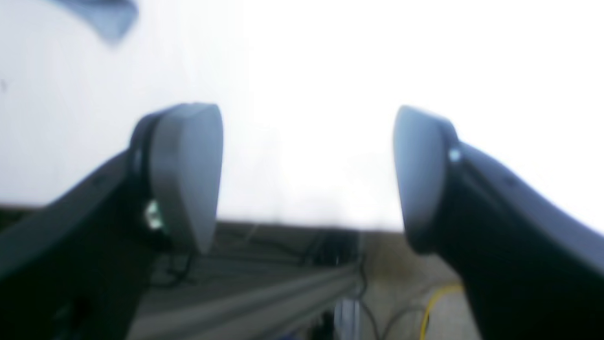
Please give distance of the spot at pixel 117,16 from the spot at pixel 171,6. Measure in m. Around 0.054 m.
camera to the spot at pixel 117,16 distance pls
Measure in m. Around 0.286 m.
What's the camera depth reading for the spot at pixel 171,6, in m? Around 0.269 m.
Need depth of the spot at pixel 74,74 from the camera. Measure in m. Around 0.289 m.
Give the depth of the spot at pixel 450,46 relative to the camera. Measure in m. Around 0.196 m.
